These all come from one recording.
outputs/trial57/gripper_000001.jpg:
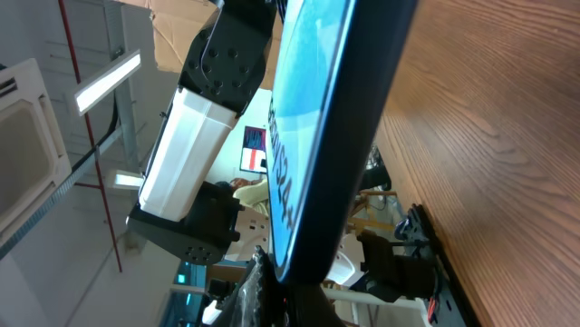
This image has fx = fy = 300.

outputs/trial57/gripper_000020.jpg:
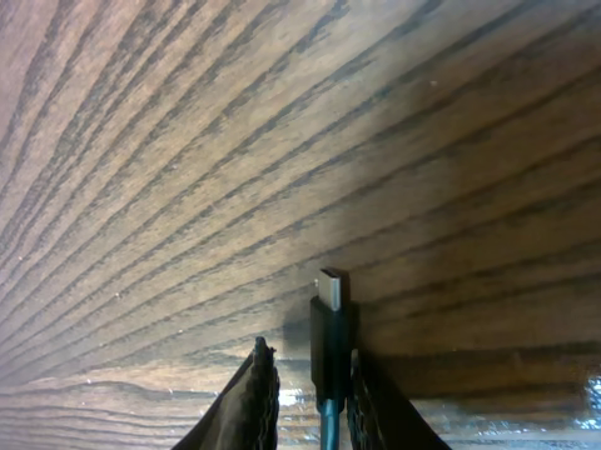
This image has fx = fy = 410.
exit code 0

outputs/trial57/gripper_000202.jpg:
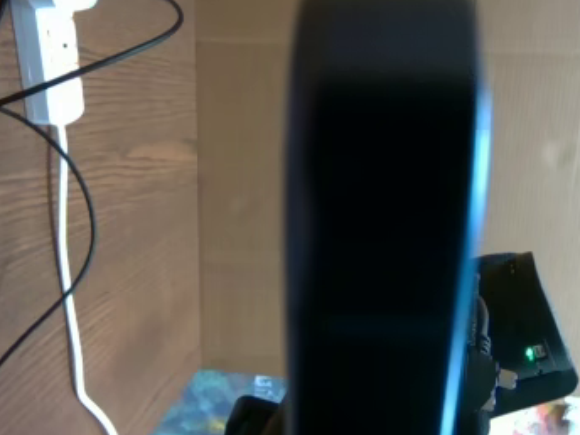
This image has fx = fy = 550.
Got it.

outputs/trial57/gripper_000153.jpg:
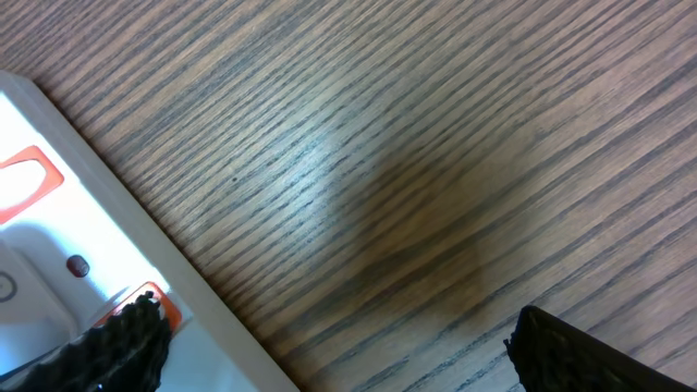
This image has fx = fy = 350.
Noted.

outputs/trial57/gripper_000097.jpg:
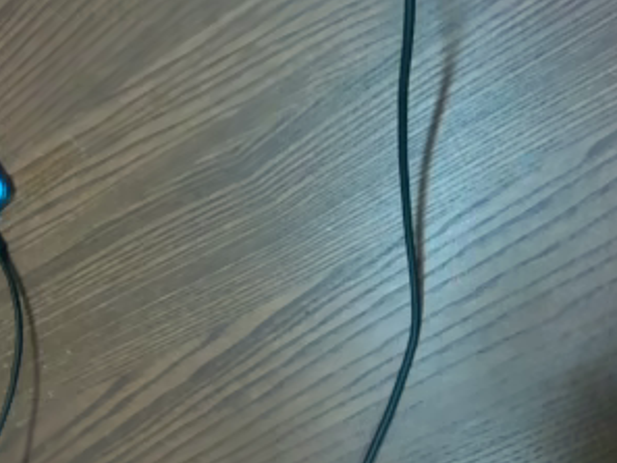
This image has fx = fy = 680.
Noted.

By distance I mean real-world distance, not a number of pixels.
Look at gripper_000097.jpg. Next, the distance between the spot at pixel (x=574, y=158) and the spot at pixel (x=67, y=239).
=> 1 foot
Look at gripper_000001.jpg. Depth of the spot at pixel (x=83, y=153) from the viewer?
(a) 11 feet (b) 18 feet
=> a
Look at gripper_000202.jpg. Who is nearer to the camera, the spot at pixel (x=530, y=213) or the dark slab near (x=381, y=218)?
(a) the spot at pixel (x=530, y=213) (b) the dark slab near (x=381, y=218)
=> b
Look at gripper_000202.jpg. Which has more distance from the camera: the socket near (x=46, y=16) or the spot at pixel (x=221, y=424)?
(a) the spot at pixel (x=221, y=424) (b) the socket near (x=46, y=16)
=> a
